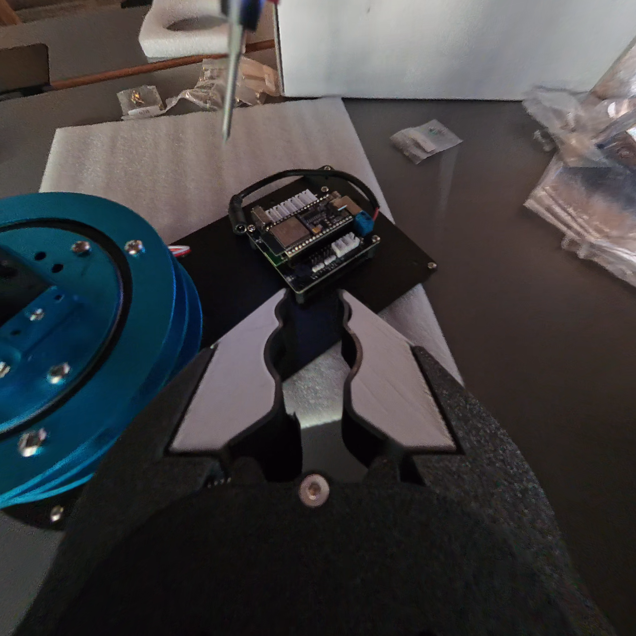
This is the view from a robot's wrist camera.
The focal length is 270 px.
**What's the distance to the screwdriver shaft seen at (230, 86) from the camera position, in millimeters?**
99 mm

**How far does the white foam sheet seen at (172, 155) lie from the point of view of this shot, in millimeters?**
243 mm

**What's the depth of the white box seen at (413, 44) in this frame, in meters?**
0.25 m

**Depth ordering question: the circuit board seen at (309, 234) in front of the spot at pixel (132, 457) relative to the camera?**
no

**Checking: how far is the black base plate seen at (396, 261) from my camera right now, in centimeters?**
19 cm

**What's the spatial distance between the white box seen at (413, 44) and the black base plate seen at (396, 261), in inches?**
9 in

